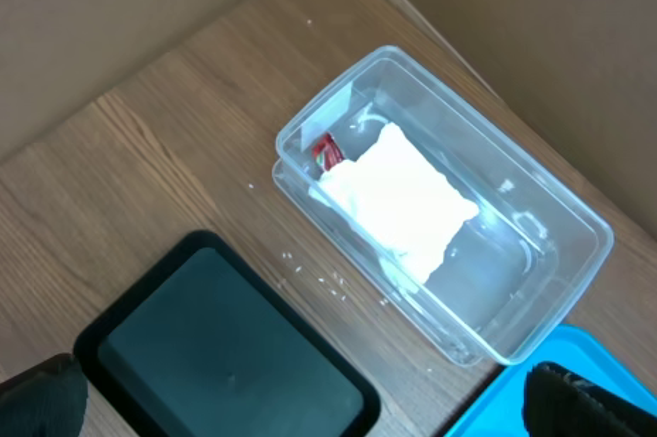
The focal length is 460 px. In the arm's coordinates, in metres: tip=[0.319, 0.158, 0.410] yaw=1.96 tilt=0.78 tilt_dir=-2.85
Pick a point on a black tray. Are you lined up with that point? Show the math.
Black tray: at (238, 393)
Going straight down, the gripper lands at: (265, 372)
Offset right in the image ~ -0.027 m
Offset up in the image ~ -0.022 m
Image right, in the arm's axes = (cos(yaw), sin(yaw)) = (cos(1.96), sin(1.96)) = (-0.379, 0.925)
Image up, in the arm's axes = (-sin(yaw), cos(yaw)) = (-0.925, -0.379)
Move = offset right * image right + offset up * image up = -0.027 * (-0.379, 0.925) + (-0.022) * (-0.925, -0.379) = (0.031, -0.017) m
New position = tip + move = (0.319, 0.158) + (0.031, -0.017) = (0.350, 0.141) m
Length of the move = sqrt(0.031**2 + (-0.017)**2) = 0.035 m
Lined up (within 0.02 m)? 0.035 >= 0.02, so no
